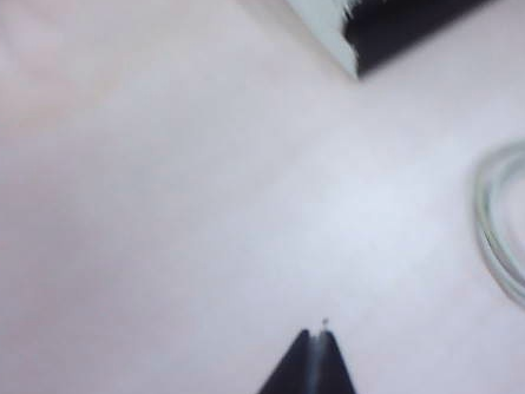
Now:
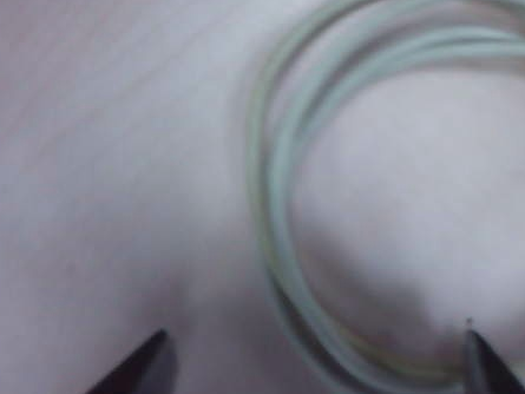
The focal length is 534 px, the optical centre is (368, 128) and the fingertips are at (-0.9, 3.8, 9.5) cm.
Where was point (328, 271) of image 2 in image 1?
[512, 236]
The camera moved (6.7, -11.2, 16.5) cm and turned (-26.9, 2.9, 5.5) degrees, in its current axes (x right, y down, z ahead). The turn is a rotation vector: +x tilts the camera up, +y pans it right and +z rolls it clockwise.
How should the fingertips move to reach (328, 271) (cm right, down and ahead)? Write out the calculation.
In image 1: (512, 236)
Lens distortion: small
Without the rotation = (512, 236) rotated by (26.9, -2.9, -5.5) degrees = (483, -33)
Disparity in y = -33 - 271 = -304 px
Pixels from centre = -33 - 128 = -161 px
Depth = (focal length * move down - pixels from centre * move ahead) / disparity = (534 * (-11.2) - (-161) * 16.5) / (-304) = (-5980.8 - (-2656.5)) / (-304) = -3324.3 / (-304) = 10.9 cm
Right of the camera = (x - centre x) * depth / focal length = (328 - 368) * 10.9 / 534 = -0.8 cm
Down from the camera = (y - centre y) * depth / focal length = (271 - 128) * 10.9 / 534 = 2.9 cm
Offset = (right, down, depth) - fingertips = (-0.8, 2.9, 10.9) - (-0.9, 3.8, 9.5) = (0.1, -0.9, 1.4) cm
Is that point where the fingertips would close? no
